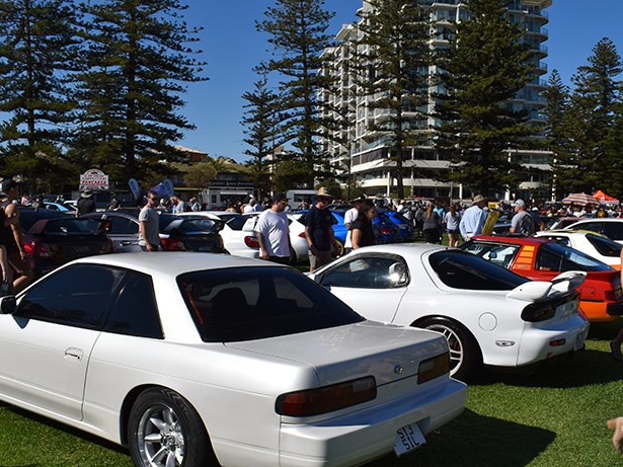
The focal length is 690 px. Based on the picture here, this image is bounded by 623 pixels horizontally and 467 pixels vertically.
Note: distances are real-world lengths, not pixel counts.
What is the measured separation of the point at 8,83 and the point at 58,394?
46.7 metres

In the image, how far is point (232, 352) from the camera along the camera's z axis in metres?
3.96

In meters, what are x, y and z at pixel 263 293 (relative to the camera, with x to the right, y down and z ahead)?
(-0.33, 0.41, 4.78)

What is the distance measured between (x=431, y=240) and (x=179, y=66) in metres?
30.0

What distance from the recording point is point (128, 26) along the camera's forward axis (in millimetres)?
45358

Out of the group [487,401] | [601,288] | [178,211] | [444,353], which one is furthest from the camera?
[178,211]

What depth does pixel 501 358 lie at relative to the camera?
6.51 metres

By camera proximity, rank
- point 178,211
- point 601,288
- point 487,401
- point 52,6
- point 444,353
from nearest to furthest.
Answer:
point 444,353
point 487,401
point 601,288
point 178,211
point 52,6

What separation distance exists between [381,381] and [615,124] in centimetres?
6693

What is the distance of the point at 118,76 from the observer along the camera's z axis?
150ft

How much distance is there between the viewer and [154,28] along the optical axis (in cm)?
4606

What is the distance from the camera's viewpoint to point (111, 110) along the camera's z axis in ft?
151

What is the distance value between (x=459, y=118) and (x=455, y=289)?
45634 mm

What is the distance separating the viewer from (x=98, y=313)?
4.70m

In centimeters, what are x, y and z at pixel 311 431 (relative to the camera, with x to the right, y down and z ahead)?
(0, 104, 364)

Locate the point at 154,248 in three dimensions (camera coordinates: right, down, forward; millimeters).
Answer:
(-2740, 266, 12061)

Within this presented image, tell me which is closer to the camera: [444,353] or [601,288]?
[444,353]

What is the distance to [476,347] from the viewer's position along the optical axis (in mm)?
6685

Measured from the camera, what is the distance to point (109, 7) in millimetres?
45938

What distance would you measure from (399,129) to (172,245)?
135 feet

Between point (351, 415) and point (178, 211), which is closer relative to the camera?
point (351, 415)

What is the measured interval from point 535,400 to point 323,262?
5118 mm

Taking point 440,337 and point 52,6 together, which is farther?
point 52,6
